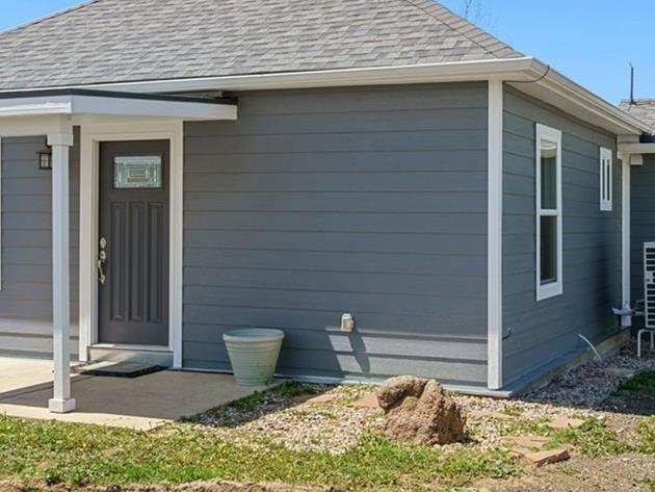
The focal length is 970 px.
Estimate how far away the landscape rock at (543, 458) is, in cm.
614.3
